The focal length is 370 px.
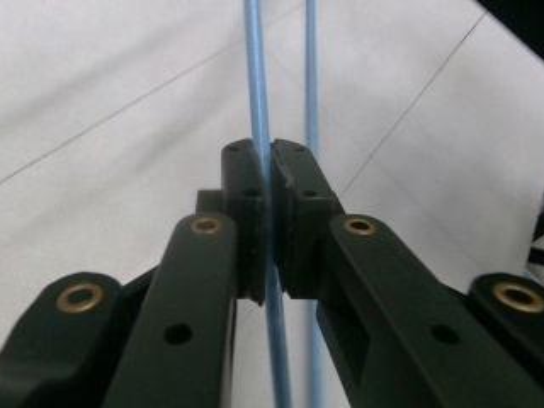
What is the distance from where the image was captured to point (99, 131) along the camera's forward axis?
0.451 feet

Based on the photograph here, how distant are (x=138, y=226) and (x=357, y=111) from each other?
14.1 cm

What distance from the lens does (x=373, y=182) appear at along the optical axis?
195 mm

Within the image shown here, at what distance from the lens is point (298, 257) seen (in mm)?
90

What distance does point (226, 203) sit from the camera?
87mm

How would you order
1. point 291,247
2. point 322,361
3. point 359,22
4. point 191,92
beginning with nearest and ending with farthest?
point 291,247, point 322,361, point 191,92, point 359,22

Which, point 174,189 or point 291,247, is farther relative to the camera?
point 174,189

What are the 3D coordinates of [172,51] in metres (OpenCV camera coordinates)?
(-0.047, -0.072, 0.170)

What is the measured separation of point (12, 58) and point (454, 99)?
0.261m

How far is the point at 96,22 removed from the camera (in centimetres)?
15.7

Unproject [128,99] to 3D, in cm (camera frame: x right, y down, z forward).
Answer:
(-6.0, -4.4, 14.9)

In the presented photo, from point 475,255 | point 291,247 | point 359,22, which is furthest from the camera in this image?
point 359,22

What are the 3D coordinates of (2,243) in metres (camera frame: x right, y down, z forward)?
(-0.085, 0.013, 0.108)

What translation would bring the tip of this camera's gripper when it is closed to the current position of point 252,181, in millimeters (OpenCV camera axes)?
(0, -1, -12)

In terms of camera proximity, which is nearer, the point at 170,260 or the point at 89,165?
the point at 170,260

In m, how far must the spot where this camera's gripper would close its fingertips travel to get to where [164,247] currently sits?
0.046

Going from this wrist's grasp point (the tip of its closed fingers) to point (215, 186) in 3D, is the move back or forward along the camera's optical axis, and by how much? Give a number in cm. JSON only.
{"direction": "forward", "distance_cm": 4.4}

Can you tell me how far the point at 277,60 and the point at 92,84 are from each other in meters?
0.099

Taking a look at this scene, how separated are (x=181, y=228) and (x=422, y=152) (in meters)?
0.185

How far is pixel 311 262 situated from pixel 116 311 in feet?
0.156

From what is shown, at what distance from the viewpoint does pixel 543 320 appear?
61 millimetres

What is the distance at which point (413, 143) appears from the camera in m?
0.224

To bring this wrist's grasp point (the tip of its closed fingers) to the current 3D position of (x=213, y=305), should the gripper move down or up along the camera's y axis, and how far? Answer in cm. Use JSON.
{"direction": "down", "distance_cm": 2.0}

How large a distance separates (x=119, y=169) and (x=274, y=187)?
0.067 metres

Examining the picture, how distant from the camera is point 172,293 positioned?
59 millimetres

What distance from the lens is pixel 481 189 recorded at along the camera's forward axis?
23.5 centimetres

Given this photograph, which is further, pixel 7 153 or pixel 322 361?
pixel 322 361
